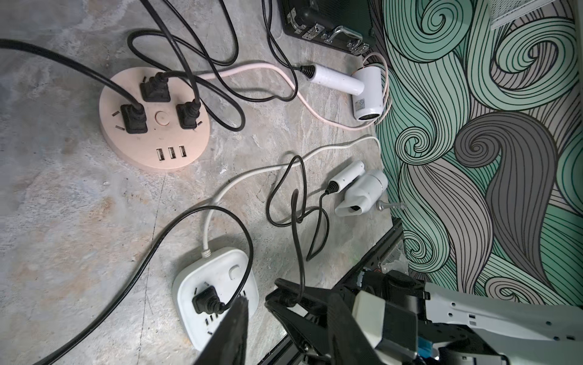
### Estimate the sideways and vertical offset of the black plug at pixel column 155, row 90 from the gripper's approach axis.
Left: 13.6 centimeters, up: 7.6 centimeters.

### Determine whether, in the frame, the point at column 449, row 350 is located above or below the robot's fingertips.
Below.

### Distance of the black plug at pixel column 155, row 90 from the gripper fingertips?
22.9 centimeters.

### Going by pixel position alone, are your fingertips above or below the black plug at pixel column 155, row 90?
Below.

